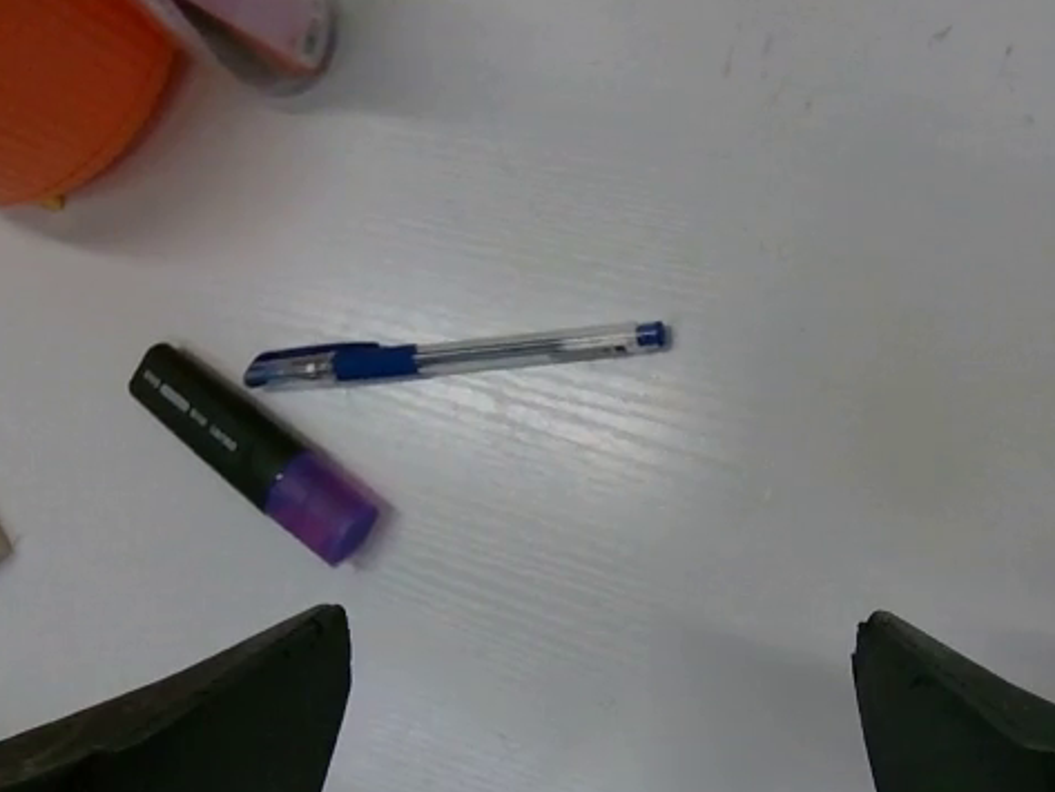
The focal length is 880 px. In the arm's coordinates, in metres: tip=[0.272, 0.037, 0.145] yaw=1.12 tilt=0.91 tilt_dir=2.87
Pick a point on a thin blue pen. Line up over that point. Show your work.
Thin blue pen: at (328, 364)
Going straight down, the gripper lands at: (709, 584)
Error right in the picture ≈ -0.129 m
Error up in the picture ≈ 0.072 m
Picture right, in the arm's axes = (cos(yaw), sin(yaw)) = (cos(1.12), sin(1.12)) = (0.436, 0.900)
Picture up, in the arm's axes = (-sin(yaw), cos(yaw)) = (-0.900, 0.436)
Move = error right × picture right + error up × picture up = -0.129 × (0.436, 0.900) + 0.072 × (-0.900, 0.436) = (-0.121, -0.085) m
New position = tip + move = (0.272, 0.037) + (-0.121, -0.085) = (0.151, -0.048) m
Distance to move = √((-0.121)² + (-0.085)²) = 0.148 m
Lined up before moving (within 0.02 m)? 0.148 ≥ 0.02, so no
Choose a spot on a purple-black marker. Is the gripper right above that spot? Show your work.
Purple-black marker: at (279, 471)
Going straight down, the gripper lands at: (709, 584)
Error right in the picture ≈ -0.142 m
Error up in the picture ≈ 0.036 m
Picture right, in the arm's axes = (cos(yaw), sin(yaw)) = (cos(1.12), sin(1.12)) = (0.436, 0.900)
Picture up, in the arm's axes = (-sin(yaw), cos(yaw)) = (-0.900, 0.436)
Move = error right × picture right + error up × picture up = -0.142 × (0.436, 0.900) + 0.036 × (-0.900, 0.436) = (-0.094, -0.112) m
New position = tip + move = (0.272, 0.037) + (-0.094, -0.112) = (0.178, -0.075) m
Distance to move = √((-0.094)² + (-0.112)²) = 0.146 m
Lined up (within 0.02 m)? 0.146 ≥ 0.02, so no
